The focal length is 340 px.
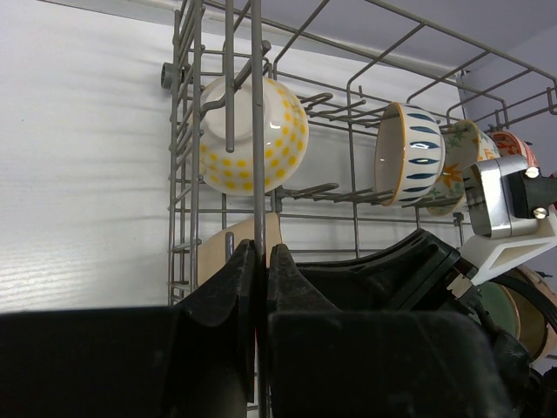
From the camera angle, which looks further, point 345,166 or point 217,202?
point 345,166

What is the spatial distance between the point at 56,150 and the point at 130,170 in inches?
2.59

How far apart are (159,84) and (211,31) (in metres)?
0.096

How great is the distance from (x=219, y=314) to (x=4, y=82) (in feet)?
1.164

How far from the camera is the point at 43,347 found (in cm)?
3.2

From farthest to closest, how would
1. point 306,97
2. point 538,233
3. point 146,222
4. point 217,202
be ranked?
point 306,97 → point 217,202 → point 146,222 → point 538,233

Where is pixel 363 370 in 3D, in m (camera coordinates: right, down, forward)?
(0.007, 0.014, 0.031)

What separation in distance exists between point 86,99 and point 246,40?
0.657ft

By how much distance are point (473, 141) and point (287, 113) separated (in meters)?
0.213

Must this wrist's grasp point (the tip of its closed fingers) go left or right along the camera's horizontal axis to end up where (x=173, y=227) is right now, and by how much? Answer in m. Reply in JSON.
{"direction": "left", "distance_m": 0.098}

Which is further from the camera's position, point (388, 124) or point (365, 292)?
point (388, 124)

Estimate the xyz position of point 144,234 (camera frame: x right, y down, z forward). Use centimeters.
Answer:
(-13.4, 2.0, 33.3)

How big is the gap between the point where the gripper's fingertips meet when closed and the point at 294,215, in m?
0.242

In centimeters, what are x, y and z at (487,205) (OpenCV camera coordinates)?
(10.9, -0.5, 17.8)

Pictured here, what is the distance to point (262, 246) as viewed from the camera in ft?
0.434

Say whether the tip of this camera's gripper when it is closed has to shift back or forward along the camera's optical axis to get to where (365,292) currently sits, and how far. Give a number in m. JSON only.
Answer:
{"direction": "forward", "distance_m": 0.037}

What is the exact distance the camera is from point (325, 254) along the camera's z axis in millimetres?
407

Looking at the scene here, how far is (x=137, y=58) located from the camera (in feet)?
1.174

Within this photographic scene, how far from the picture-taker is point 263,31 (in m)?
0.429

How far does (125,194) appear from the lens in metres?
0.331

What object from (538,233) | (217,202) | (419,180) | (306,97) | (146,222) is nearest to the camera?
(538,233)

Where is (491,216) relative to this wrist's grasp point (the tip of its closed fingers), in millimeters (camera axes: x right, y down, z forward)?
(116, -15, 26)

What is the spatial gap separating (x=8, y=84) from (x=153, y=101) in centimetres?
12.3

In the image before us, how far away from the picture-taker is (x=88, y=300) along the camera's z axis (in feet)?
0.990

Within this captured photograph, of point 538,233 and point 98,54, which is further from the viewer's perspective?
point 98,54

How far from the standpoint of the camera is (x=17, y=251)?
0.936ft

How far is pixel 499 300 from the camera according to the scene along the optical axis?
0.348 m
